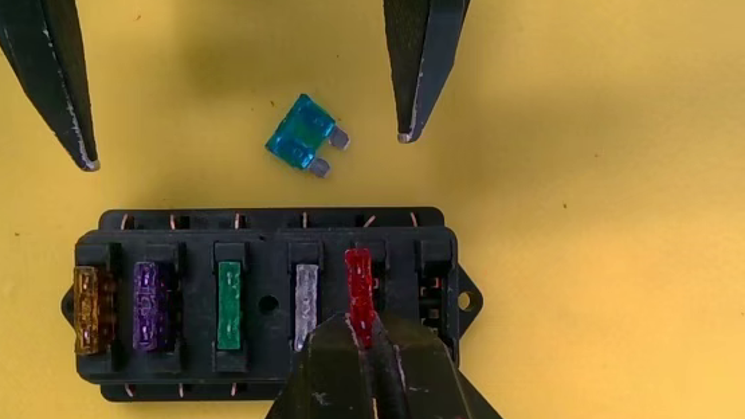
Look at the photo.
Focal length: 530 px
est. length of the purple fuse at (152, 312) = 2.1 centimeters
